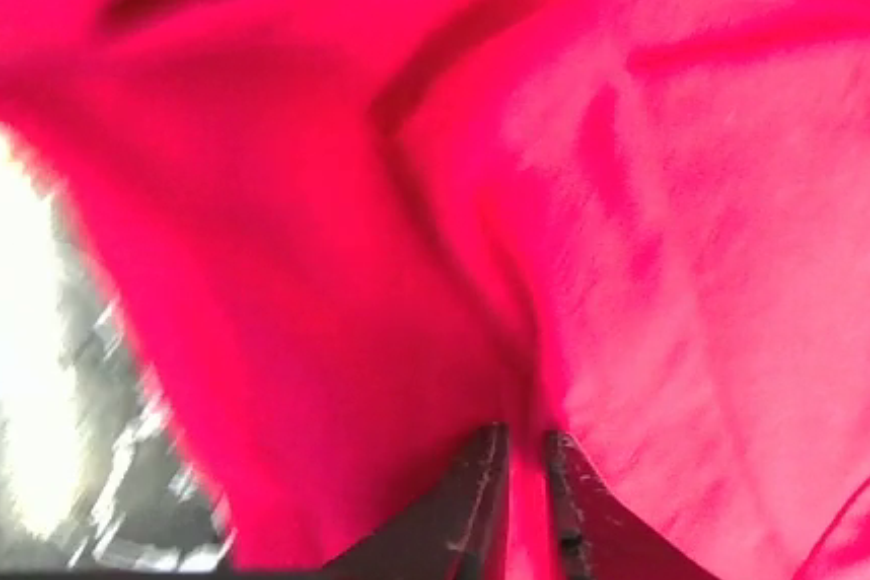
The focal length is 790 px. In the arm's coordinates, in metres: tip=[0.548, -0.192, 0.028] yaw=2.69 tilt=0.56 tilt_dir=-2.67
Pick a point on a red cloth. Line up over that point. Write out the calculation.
Red cloth: pixel (658, 151)
Spot straight below the gripper: (526, 442)
Error right in the image ≈ 0.022 m
Error up in the image ≈ 0.054 m
Image right, in the arm's axes = (cos(yaw), sin(yaw)) = (cos(2.69), sin(2.69)) = (-0.900, 0.436)
Image up, in the arm's axes = (-sin(yaw), cos(yaw)) = (-0.436, -0.900)
Move = error right · image right + error up · image up = 0.022 · (-0.900, 0.436) + 0.054 · (-0.436, -0.900) = (-0.043, -0.039) m
Goal = tip + move = (0.548, -0.192) + (-0.043, -0.039) = (0.505, -0.231) m
Length of the move = √((-0.043)² + (-0.039)²) = 0.058 m
Lined up to begin with (within 0.02 m)? 0.058 ≥ 0.02, so no
